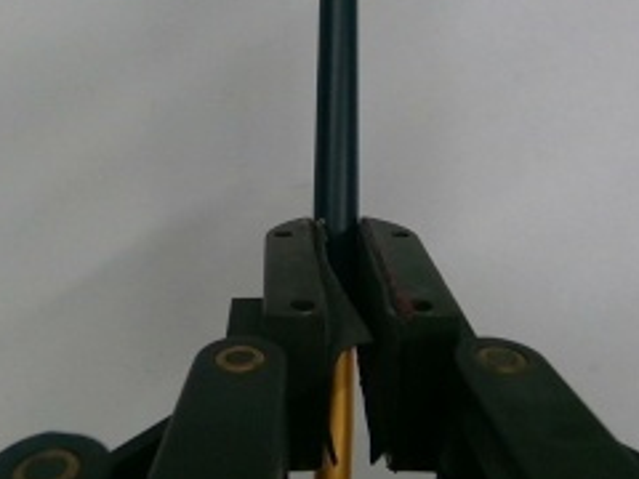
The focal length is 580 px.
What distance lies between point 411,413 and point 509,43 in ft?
0.372

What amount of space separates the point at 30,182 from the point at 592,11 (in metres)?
0.150

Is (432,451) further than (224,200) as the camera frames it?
No

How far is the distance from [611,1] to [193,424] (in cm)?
15.3

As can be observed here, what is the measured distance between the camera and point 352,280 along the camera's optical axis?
0.092m

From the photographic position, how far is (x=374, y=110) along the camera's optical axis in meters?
0.149

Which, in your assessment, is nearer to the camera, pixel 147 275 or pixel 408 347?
pixel 408 347

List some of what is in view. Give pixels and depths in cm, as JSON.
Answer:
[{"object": "thin brush", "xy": [336, 81], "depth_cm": 9.3}]

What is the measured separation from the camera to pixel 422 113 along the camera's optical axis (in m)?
0.149

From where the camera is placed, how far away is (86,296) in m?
0.143

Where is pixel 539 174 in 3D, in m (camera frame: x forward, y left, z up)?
(0.151, -0.055, 0.017)

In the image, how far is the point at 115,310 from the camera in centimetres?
14.3

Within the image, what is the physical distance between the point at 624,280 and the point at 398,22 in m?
0.087

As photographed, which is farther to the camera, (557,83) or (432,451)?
(557,83)

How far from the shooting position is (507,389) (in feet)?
0.204

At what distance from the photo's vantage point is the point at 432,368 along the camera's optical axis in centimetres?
7.1

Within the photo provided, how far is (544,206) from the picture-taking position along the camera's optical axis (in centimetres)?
15.1

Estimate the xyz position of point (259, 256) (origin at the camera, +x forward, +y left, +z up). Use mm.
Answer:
(146, 15, -4)
